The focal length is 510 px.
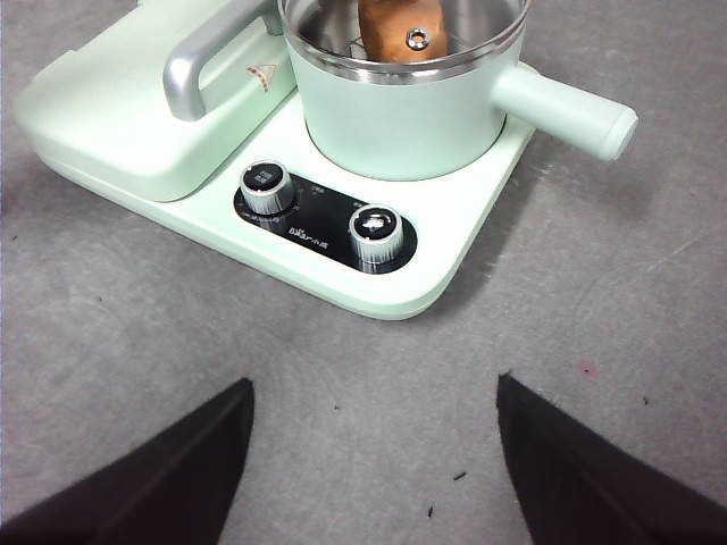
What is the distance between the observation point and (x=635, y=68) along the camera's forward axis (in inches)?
19.59

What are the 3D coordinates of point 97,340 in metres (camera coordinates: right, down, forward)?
(-0.196, 0.049, 0.367)

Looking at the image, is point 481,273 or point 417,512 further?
point 481,273

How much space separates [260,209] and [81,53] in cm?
22.0

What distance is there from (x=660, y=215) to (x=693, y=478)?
0.197 m

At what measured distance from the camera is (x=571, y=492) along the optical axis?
8.4cm

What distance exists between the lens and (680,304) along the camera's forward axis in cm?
35.5

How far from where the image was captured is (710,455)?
30.0 cm

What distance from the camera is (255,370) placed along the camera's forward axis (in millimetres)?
346

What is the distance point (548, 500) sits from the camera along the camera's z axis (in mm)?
93

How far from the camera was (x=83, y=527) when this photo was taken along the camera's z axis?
0.220ft

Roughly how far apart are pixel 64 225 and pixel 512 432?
438 mm

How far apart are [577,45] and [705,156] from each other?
0.177 meters

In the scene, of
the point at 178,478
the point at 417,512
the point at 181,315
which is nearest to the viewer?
the point at 178,478

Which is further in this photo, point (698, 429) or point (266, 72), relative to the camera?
point (266, 72)

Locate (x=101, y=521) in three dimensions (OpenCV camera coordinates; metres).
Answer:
(-0.036, 0.033, 0.068)

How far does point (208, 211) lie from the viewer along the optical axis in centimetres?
35.3

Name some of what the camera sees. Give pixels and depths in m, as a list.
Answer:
- pot (398, 115): 0.312 m
- orange-brown potato (385, 32): 0.328 m
